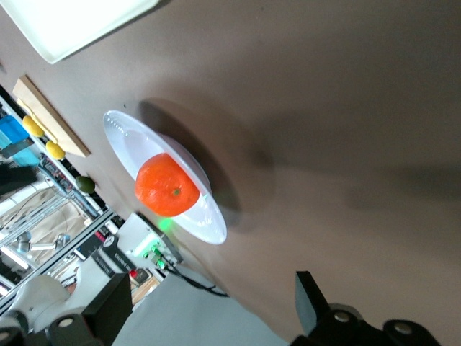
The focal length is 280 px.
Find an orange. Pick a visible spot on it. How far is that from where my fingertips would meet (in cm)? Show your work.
Where the fingertips would meet: pixel (213, 275), depth ≈ 16.4 cm
Orange: pixel (166, 189), depth ≈ 29.8 cm
Forward = object depth - fingertip depth = 29.8 - 16.4 = 13.4 cm
Right of the fingertips ≈ -6.0 cm
Down from the fingertips ≈ -4.4 cm
Total distance = √(forward² + right² + down²) = √(13.4² + (-6.0)² + (-4.4)²) = 15.3 cm
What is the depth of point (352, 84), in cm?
14.5
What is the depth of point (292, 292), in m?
0.41
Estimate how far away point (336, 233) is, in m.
0.24
